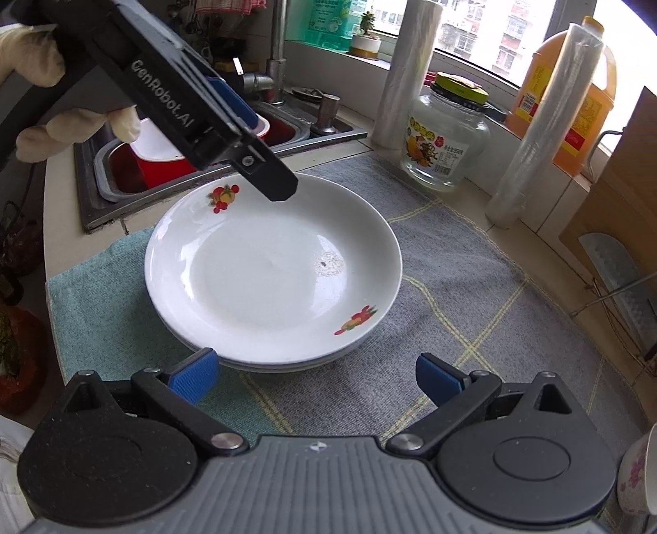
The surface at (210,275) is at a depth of 0.22 metres.
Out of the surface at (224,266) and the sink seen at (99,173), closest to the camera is the surface at (224,266).
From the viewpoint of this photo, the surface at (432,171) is 0.36 metres away.
